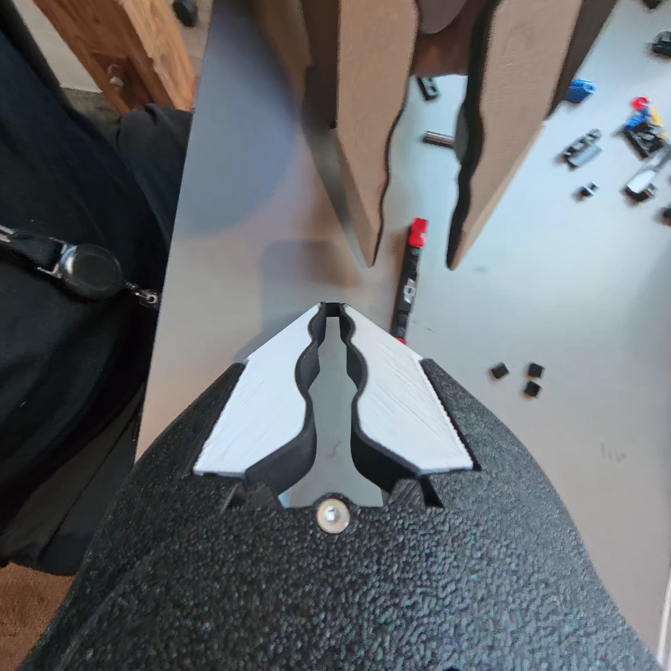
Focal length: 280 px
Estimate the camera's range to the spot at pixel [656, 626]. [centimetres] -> I'd say 16.7 centimetres.
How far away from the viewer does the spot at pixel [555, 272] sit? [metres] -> 0.181 metres.
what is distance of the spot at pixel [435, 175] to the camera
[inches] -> Maybe 7.0 inches.
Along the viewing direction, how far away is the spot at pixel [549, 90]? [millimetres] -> The camera is 96 millimetres from the spot at pixel [549, 90].
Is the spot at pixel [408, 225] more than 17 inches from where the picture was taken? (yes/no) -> No
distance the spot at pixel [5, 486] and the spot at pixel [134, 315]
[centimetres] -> That's roughly 12.6 centimetres.
